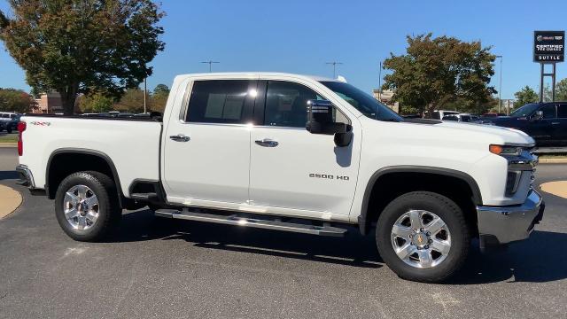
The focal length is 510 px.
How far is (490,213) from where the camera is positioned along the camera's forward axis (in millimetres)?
4371

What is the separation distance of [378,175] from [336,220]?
65 cm

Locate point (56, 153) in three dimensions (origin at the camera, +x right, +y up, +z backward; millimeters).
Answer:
(-2714, 69, -6031)

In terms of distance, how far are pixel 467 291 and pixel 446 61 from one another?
36.1 meters

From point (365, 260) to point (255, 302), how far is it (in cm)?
166

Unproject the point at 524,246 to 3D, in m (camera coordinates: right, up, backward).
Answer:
(2.85, -1.03, -5.97)

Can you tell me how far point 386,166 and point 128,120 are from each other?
3.07m

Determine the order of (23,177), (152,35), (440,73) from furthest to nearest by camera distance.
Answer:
(440,73) → (152,35) → (23,177)

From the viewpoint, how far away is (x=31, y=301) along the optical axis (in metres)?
4.26

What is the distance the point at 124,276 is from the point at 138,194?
1184 millimetres

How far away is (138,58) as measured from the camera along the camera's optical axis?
24906 mm

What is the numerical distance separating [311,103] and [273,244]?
6.96ft

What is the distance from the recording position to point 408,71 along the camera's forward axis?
127 ft

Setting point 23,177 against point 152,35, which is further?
point 152,35

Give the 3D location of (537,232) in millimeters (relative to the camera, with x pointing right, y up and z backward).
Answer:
(3365, -969, -6695)

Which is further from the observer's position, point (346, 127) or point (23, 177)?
point (23, 177)

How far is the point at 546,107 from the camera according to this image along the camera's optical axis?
54.4 ft

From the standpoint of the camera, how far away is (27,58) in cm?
2197

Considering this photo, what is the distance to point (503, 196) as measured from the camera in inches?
172

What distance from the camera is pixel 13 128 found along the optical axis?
43.3 metres

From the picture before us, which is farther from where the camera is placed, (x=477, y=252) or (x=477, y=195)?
(x=477, y=252)

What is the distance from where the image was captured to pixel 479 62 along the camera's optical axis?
3856 centimetres

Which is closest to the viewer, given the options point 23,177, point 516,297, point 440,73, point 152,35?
point 516,297
